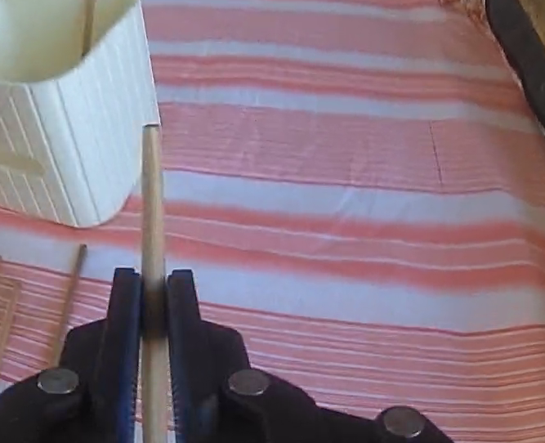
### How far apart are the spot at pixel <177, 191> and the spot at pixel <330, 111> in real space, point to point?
approx. 15.1 cm

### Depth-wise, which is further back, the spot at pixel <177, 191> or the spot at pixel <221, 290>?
the spot at pixel <177, 191>

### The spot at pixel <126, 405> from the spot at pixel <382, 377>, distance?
approx. 22.4 cm

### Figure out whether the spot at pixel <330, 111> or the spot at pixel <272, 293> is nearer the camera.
the spot at pixel <272, 293>

